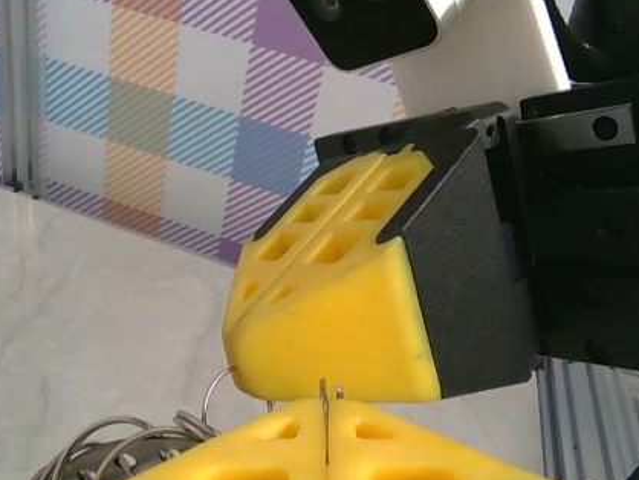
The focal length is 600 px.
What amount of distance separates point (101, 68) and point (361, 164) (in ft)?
2.21

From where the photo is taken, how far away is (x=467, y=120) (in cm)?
13.8

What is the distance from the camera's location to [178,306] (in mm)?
657

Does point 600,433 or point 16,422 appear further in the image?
point 600,433

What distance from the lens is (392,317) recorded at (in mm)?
114

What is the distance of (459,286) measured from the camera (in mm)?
123

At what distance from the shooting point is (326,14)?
159 millimetres

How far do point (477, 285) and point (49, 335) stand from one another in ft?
1.80

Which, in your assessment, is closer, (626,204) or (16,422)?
(626,204)

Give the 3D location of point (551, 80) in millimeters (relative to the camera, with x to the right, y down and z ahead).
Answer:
(61, -42, 154)

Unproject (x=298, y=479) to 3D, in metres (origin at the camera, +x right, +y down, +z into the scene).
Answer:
(-0.002, 0.027, 0.070)

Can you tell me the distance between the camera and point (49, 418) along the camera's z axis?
51.0 centimetres

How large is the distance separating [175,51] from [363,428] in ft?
2.25

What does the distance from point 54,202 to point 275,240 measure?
2.643ft

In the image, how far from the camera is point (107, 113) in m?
0.76

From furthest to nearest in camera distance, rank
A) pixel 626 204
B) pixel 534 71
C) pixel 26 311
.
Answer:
pixel 26 311 > pixel 534 71 > pixel 626 204

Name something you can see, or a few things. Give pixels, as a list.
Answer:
- keyring [126,473]

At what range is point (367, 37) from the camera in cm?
15.8
